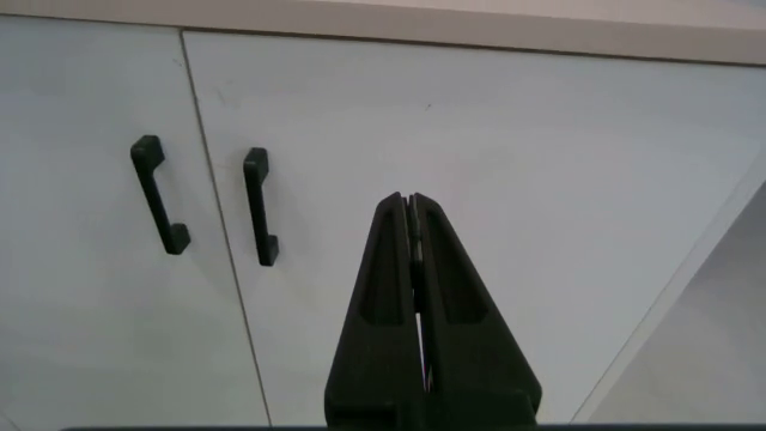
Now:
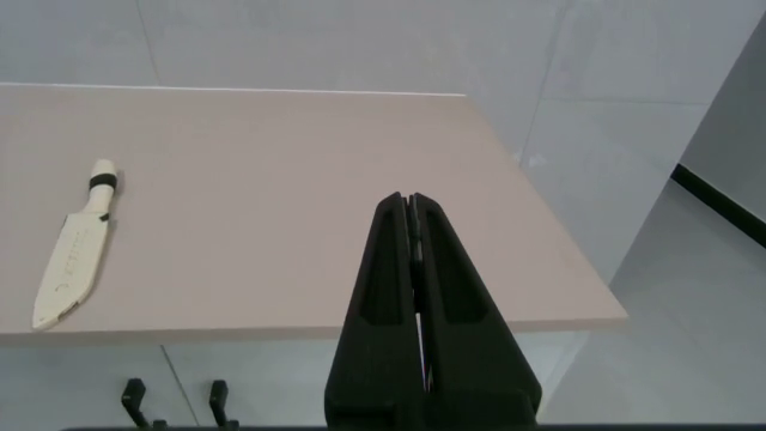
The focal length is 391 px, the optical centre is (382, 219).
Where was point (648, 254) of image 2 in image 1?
[735, 243]
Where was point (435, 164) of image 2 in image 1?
out of view
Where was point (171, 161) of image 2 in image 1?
out of view
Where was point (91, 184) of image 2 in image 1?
out of view
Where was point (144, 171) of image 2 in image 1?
out of view
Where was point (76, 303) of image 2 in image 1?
out of view
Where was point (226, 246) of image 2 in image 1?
out of view
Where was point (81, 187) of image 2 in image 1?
out of view
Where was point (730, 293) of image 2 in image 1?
out of view
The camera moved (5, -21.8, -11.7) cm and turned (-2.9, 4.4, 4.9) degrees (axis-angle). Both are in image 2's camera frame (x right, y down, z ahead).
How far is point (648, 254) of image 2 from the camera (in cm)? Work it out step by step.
In image 1: (735, 243)
Lens distortion: small
Without the rotation = (735, 243) rotated by (2.9, -4.4, -4.9) degrees = (684, 195)
Shift in y = 195 - 254 = -59 px
Pixels from centre = 195 - 219 = -24 px
Depth = (focal length * move down - pixels from centre * move ahead) / shift = (391 * (-21.8) - (-24) * (-11.7)) / (-59) = (-8523.8 - 280.8) / (-59) = -8804.6 / (-59) = 149.2 cm
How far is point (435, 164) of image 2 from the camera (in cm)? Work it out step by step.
In image 1: out of view, so can't triangulate
Estimated depth: about 50.7 cm
